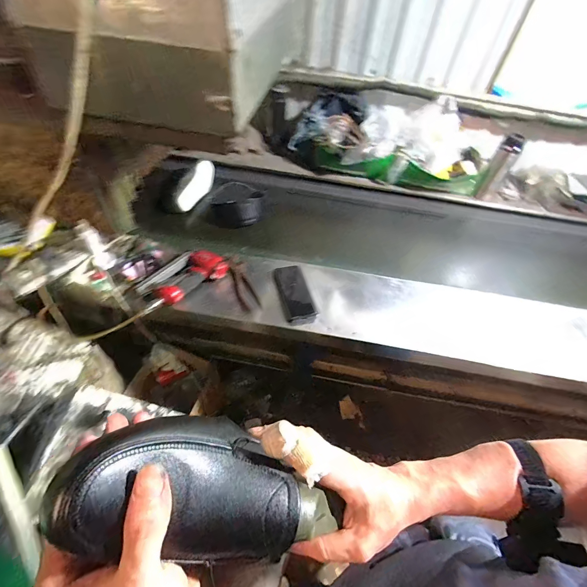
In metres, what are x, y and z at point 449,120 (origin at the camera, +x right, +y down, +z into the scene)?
(0.516, -0.573, 1.067)

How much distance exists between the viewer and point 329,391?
1.521 metres

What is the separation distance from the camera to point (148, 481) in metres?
0.185

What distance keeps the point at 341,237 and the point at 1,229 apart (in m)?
1.114

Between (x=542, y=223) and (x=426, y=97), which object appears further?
(x=542, y=223)

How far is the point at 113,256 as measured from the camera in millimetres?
899

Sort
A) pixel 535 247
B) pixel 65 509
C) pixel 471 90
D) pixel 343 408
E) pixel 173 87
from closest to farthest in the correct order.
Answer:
pixel 65 509
pixel 173 87
pixel 471 90
pixel 535 247
pixel 343 408

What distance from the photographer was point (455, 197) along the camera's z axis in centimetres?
118.6

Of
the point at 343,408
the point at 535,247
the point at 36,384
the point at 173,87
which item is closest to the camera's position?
the point at 173,87

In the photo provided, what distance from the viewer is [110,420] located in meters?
0.223

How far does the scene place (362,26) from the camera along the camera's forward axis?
102.3 cm

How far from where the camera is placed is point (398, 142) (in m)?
1.135

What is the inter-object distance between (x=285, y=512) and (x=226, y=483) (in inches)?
2.03

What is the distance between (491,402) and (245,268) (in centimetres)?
126.2

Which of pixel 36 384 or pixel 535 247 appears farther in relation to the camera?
pixel 535 247

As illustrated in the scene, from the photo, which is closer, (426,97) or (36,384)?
(36,384)

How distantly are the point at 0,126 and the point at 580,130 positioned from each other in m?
1.660

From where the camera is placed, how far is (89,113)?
63.1cm

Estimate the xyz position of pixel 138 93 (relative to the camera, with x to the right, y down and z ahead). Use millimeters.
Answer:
(-320, -412, 664)

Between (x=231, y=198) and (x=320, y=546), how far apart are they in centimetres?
100.0

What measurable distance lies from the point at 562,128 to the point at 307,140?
0.862 meters

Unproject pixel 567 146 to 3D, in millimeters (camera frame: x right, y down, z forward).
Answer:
(954, -512, 1123)

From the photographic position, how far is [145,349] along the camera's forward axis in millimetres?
1294
